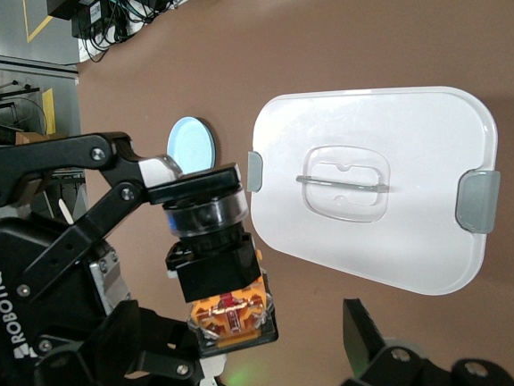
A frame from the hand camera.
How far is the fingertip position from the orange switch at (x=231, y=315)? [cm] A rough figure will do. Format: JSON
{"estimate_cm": 2}
